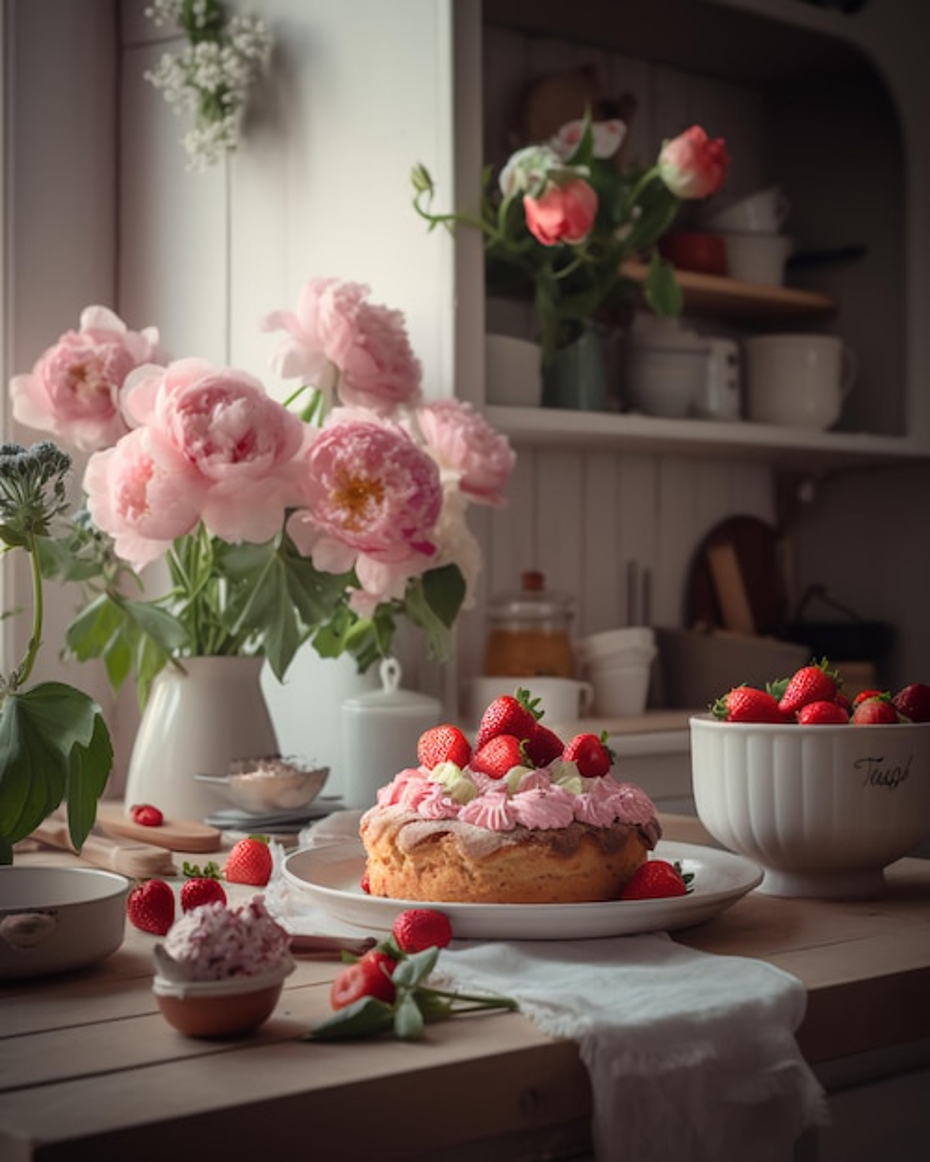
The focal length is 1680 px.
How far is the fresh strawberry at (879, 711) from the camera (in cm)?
123.5
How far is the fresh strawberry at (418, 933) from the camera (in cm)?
102.1
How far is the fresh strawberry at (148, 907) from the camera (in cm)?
115.1
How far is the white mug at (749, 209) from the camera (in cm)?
257.0
